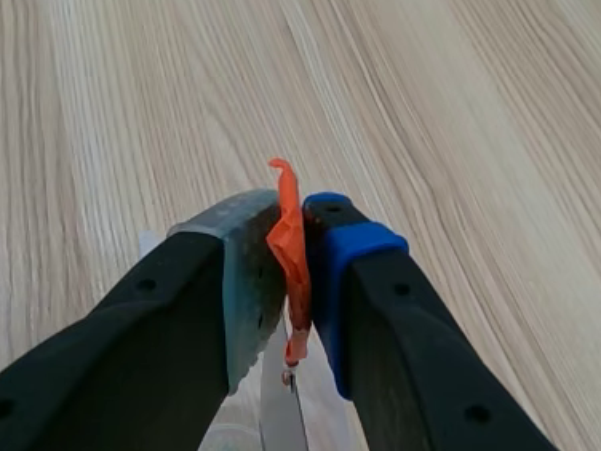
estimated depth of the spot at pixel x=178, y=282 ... 0.092m
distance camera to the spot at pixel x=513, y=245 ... 0.323m
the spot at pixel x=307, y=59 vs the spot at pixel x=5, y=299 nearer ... the spot at pixel x=5, y=299
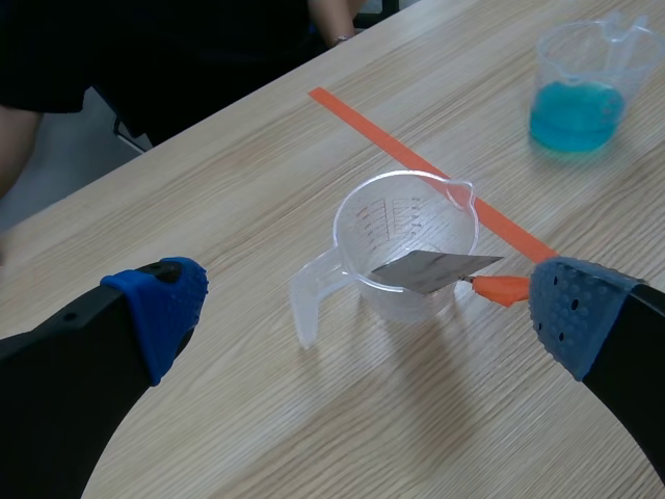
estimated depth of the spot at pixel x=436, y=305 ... 0.294m
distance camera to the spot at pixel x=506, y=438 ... 0.264m
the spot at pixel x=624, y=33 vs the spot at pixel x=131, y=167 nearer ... the spot at pixel x=624, y=33
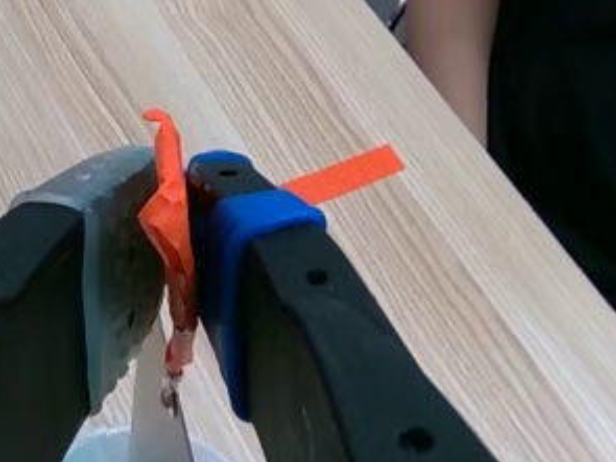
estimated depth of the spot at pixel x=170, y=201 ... 0.114m
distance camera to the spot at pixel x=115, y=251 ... 0.112m
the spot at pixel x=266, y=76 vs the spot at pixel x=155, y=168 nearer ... the spot at pixel x=155, y=168
